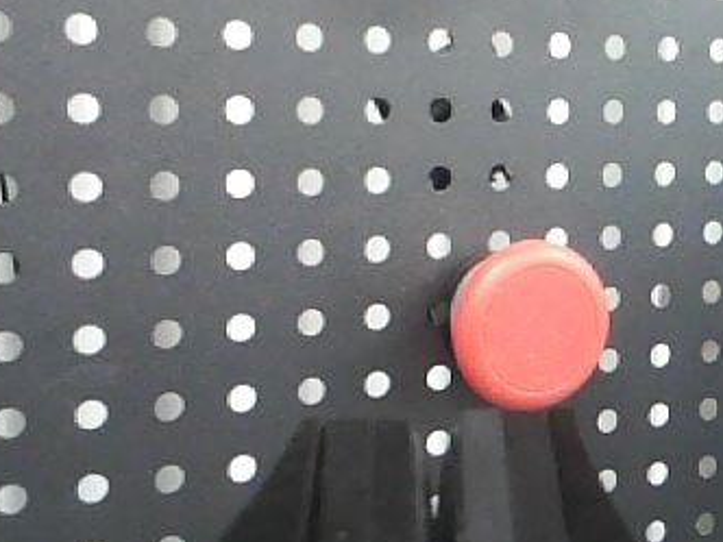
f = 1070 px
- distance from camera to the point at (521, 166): 25.6 cm.
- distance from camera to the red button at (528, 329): 23.8 cm.
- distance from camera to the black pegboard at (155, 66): 22.5 cm.
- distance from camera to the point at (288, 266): 24.3 cm.
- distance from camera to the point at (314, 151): 23.9 cm.
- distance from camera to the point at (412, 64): 24.3 cm.
